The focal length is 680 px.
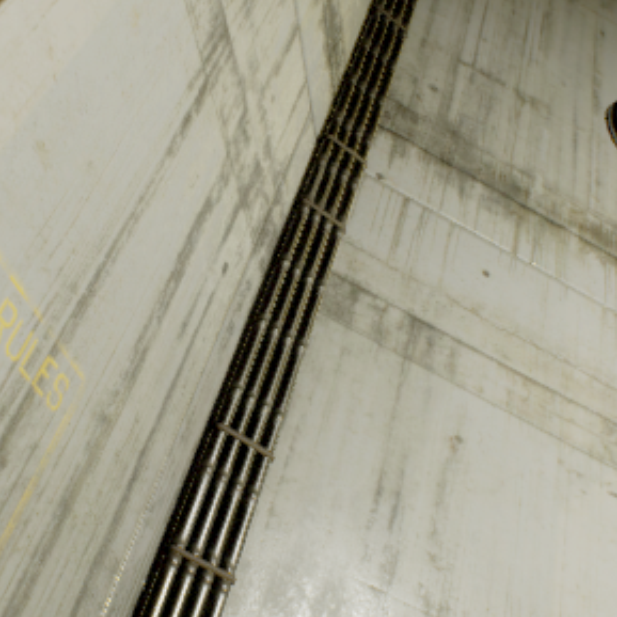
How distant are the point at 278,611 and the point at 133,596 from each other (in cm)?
65

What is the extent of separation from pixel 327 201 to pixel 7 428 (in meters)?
2.62

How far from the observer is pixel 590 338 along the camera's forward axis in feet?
15.1

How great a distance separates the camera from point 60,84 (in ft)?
5.78

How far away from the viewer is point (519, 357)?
4.25 m

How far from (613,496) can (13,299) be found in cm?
356

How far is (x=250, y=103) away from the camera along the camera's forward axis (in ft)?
10.2

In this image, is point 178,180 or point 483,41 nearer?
point 178,180

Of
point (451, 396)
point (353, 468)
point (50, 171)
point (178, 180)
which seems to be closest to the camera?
point (50, 171)

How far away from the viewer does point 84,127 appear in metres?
1.89

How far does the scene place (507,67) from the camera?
18.3ft

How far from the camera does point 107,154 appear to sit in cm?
203

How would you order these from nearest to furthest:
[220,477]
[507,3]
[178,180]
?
[178,180] → [220,477] → [507,3]

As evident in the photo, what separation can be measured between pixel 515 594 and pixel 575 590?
0.37 metres

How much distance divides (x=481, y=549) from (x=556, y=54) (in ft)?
14.0

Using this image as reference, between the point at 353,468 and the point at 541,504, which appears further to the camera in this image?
the point at 541,504

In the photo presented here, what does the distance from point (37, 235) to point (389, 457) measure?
2301 mm

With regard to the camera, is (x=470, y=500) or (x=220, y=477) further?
(x=470, y=500)

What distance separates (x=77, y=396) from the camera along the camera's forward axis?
206 cm

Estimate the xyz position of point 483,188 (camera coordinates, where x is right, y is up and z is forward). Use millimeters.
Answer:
(1133, 818, 4784)

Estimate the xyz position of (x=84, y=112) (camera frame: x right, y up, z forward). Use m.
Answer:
(-0.66, 0.57, 1.88)

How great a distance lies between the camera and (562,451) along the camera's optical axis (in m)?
4.08

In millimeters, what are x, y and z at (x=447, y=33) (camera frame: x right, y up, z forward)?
(1036, 2152, 5421)
